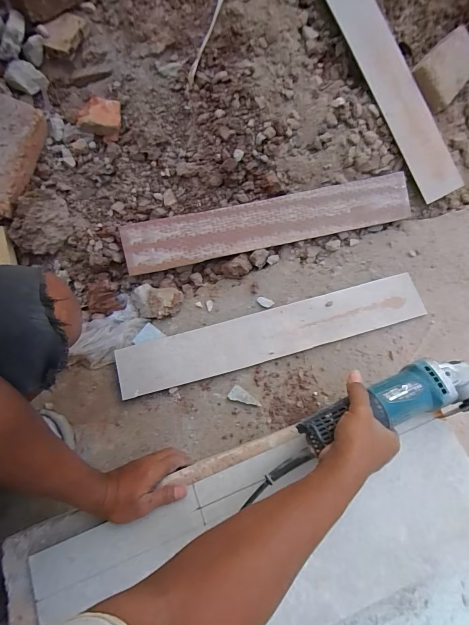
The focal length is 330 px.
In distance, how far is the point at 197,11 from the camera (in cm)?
66.7

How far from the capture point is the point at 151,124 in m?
0.647

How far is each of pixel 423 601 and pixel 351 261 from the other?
0.581m

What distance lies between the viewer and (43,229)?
60.5 centimetres

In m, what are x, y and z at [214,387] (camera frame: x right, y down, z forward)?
(-0.038, 0.140, 0.616)

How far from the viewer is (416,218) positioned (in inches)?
29.27

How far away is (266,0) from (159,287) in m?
0.639

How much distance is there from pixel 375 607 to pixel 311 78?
3.238ft

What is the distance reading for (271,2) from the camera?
697 mm

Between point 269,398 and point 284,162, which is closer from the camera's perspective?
point 269,398

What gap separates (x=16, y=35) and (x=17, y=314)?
530 mm

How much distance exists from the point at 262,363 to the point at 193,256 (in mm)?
254

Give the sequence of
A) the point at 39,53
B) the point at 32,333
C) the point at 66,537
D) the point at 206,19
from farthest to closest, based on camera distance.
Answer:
the point at 206,19 → the point at 39,53 → the point at 66,537 → the point at 32,333

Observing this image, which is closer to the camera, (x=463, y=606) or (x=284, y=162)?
(x=463, y=606)

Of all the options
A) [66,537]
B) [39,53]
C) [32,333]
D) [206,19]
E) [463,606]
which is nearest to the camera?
[32,333]

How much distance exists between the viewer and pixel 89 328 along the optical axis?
640 mm

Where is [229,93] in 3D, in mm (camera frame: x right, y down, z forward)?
(-11, -443, 669)

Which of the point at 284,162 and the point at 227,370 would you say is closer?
the point at 227,370

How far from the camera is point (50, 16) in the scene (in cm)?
59.0

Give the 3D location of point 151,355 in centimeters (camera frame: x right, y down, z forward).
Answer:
(-15.5, 8.1, 62.0)

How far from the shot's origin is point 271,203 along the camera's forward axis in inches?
26.71

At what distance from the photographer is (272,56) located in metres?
0.697

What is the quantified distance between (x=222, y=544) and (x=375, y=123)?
0.808 metres
